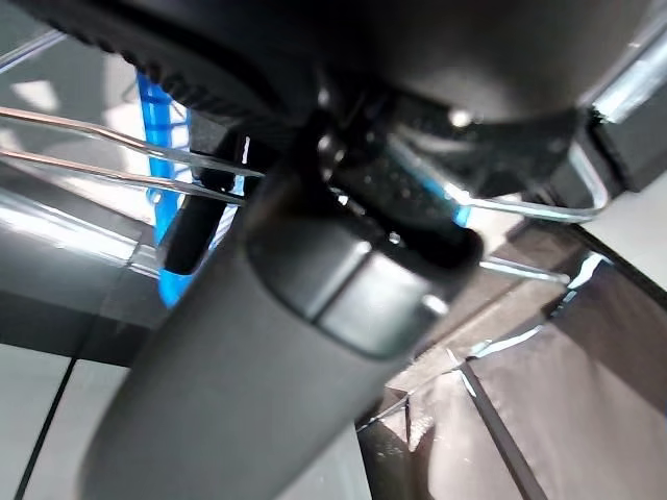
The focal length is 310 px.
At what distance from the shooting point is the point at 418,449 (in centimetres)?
98.0

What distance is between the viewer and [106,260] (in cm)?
51.4

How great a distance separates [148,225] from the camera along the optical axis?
0.606 m

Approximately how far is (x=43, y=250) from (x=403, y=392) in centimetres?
100.5

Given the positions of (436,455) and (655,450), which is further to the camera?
(436,455)

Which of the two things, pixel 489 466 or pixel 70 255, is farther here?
pixel 489 466

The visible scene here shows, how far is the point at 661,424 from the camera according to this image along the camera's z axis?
2.159ft

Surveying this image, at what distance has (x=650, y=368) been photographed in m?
0.698

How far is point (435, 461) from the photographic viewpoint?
94.0 cm

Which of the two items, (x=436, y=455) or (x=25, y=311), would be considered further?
(x=436, y=455)

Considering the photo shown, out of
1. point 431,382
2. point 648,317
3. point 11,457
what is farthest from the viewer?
point 431,382

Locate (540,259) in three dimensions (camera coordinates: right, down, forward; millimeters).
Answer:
(514, -10, 783)

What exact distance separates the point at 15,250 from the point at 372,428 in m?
1.051

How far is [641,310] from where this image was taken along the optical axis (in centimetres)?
71.4

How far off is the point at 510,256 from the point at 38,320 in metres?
1.053

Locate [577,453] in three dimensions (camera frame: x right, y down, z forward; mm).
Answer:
(583, 457, 739)

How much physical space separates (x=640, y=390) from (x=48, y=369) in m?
1.262

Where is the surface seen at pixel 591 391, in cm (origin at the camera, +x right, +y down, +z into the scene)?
(64.3, 32.0, 77.5)

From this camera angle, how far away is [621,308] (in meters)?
0.755

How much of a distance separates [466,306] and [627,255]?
0.368m

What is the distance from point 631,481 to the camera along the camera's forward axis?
2.150 feet

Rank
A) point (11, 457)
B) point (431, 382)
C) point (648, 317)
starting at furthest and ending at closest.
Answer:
point (431, 382) > point (648, 317) > point (11, 457)

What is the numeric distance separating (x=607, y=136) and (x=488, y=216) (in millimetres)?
309
